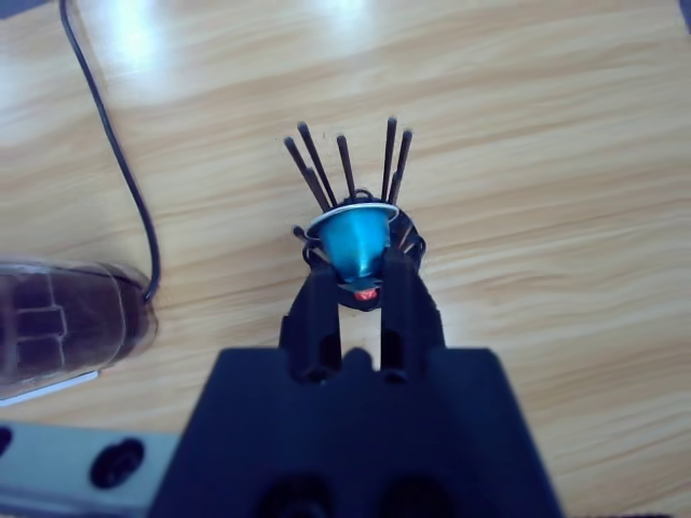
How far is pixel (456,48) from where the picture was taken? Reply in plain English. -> Estimated at 32.4 centimetres.
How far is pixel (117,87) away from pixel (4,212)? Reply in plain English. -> Just about 18.0 centimetres.
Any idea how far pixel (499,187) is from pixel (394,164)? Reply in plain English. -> About 10.7 centimetres.
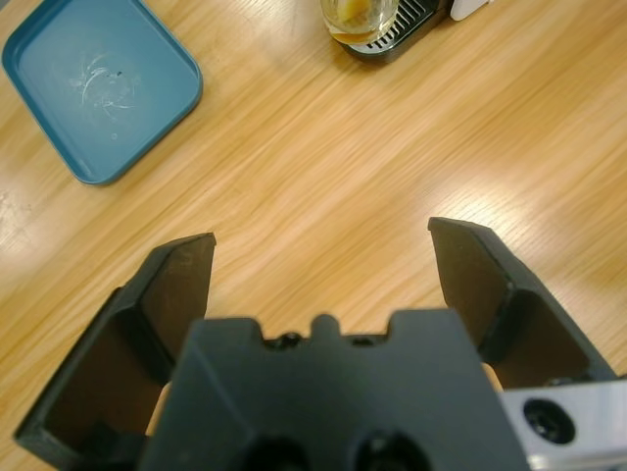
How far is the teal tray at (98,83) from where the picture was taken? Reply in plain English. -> Estimated at 30.7 centimetres.
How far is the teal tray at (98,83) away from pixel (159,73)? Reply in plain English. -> Just about 7.2 centimetres.
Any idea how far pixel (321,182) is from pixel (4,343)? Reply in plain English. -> About 38.8 centimetres.
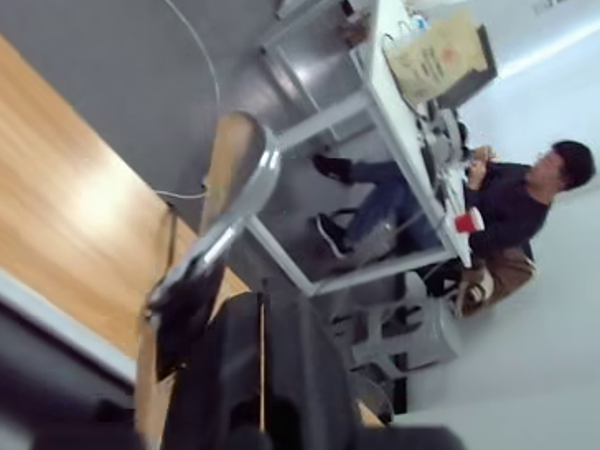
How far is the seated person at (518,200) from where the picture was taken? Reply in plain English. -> Estimated at 214.6 centimetres.
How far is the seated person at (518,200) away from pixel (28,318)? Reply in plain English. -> Just about 221.7 centimetres.
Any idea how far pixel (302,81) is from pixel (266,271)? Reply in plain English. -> About 150.3 centimetres.
